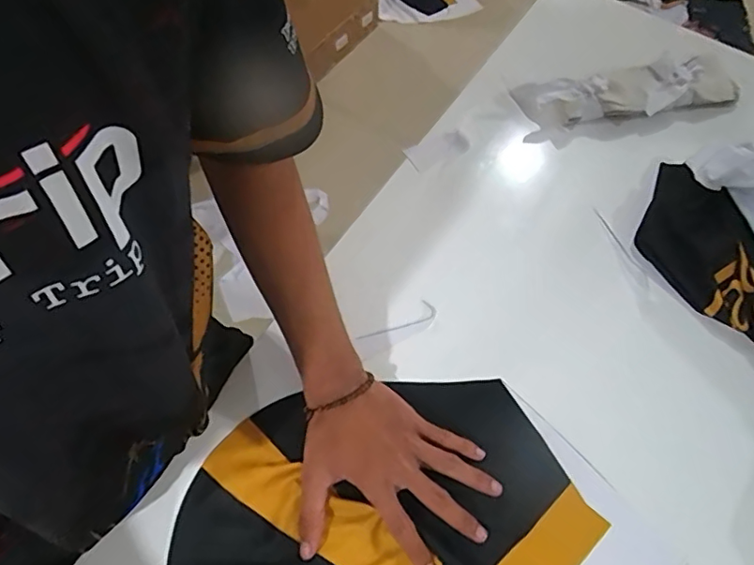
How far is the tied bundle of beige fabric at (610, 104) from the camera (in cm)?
67.8
